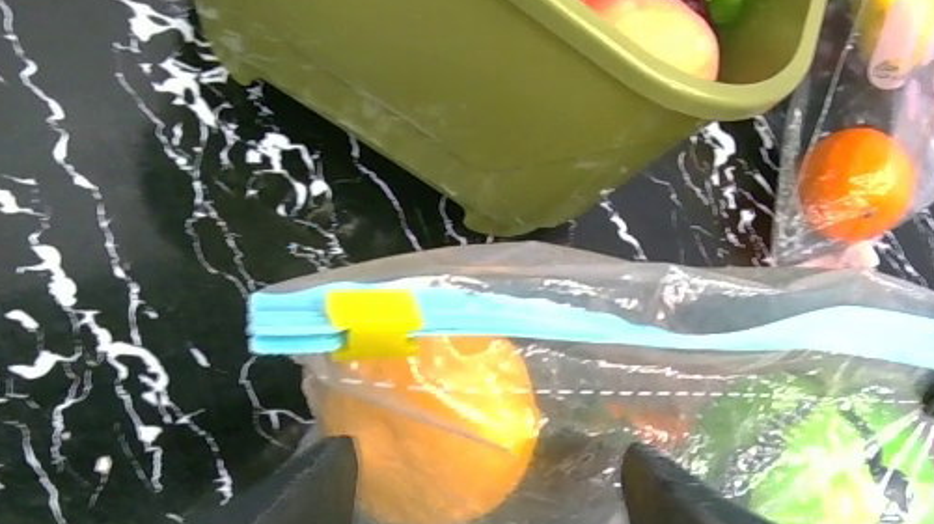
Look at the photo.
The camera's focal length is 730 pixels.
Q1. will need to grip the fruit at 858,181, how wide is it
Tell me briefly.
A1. roughly 7.7 cm

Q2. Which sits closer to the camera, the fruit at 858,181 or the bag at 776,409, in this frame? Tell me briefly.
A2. Closer: the bag

